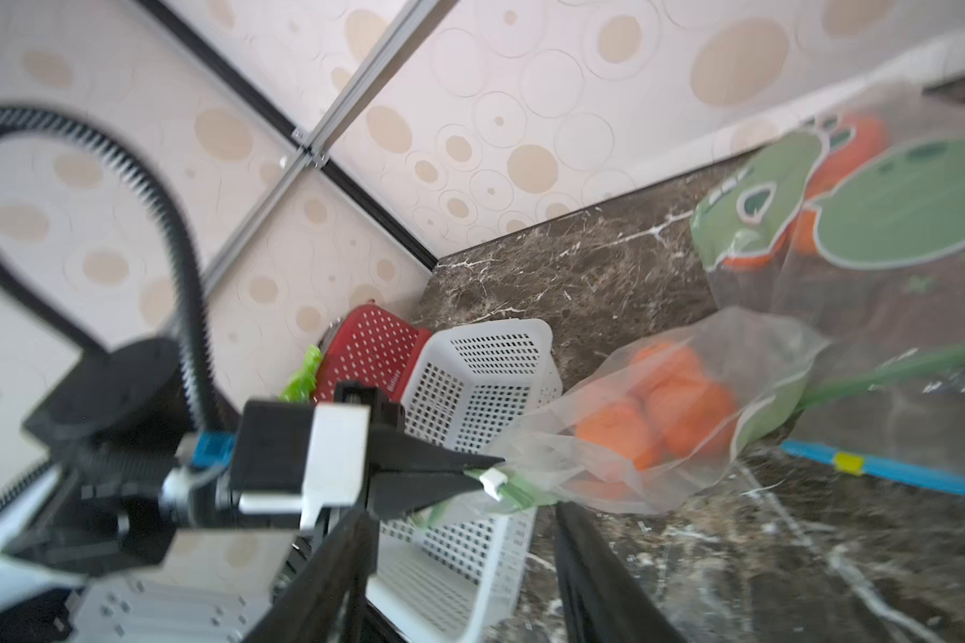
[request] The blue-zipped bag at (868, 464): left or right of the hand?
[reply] right
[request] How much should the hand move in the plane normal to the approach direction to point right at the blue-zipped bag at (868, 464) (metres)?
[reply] right by 0.283, down by 0.109
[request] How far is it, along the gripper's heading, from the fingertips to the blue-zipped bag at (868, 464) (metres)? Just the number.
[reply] 0.122
